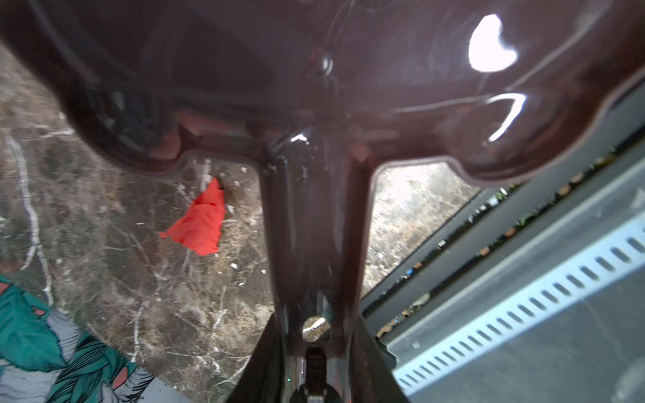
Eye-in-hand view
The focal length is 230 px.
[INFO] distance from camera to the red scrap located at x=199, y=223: 9 inches.
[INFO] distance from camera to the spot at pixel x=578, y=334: 8 inches.
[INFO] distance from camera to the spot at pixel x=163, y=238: 11 inches.
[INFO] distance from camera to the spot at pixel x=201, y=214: 9 inches.
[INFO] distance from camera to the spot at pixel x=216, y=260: 10 inches.
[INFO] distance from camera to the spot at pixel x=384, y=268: 9 inches.
